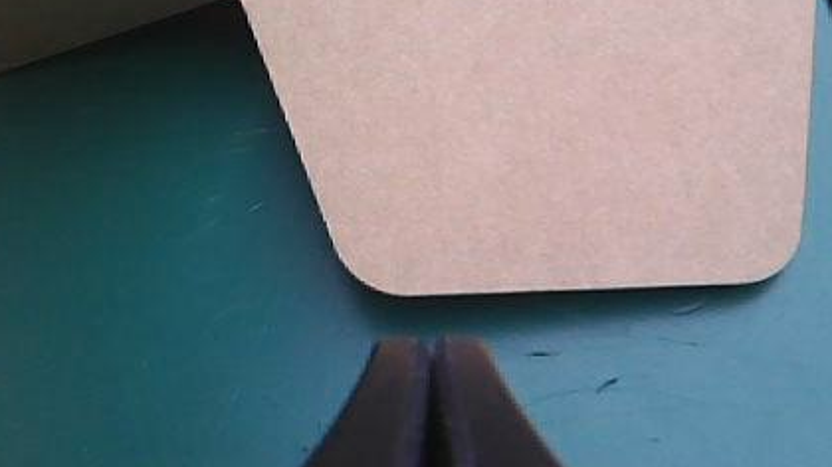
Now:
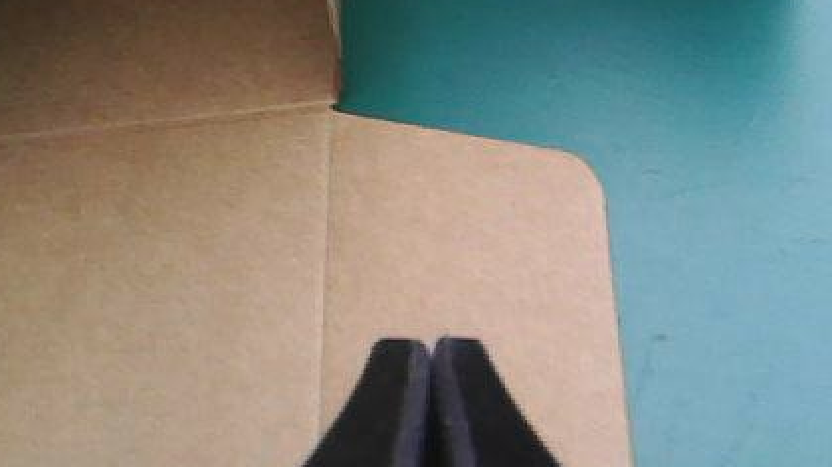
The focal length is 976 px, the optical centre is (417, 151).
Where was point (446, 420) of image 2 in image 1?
on the gripper
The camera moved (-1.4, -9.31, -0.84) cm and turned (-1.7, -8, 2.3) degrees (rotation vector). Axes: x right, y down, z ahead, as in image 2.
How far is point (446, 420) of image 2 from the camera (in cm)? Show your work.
Match in image 1: it moves with the camera, so can't triangulate
Estimated depth ≈ 9.7 cm
